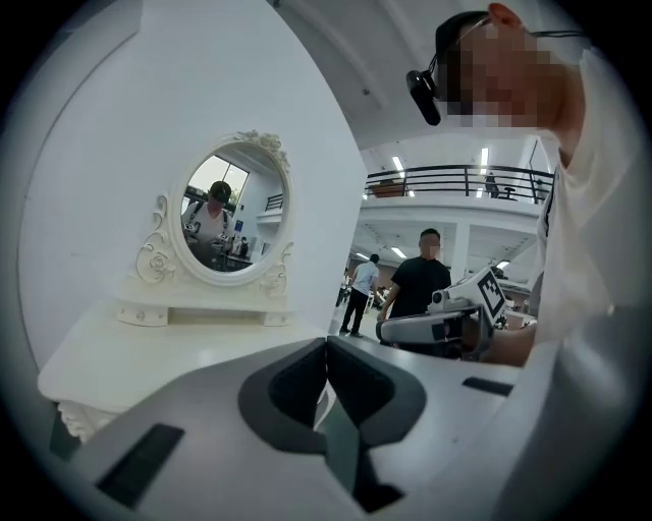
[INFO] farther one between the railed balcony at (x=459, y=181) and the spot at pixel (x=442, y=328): The railed balcony at (x=459, y=181)
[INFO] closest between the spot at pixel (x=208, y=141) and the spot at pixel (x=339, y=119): The spot at pixel (x=208, y=141)
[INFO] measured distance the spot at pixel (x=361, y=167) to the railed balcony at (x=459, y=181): 248 centimeters
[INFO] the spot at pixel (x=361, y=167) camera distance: 120 centimeters
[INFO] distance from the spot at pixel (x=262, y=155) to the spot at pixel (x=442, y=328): 84 centimeters
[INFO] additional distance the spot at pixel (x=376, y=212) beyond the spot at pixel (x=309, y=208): 223 centimeters
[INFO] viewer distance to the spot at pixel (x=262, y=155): 60 centimeters
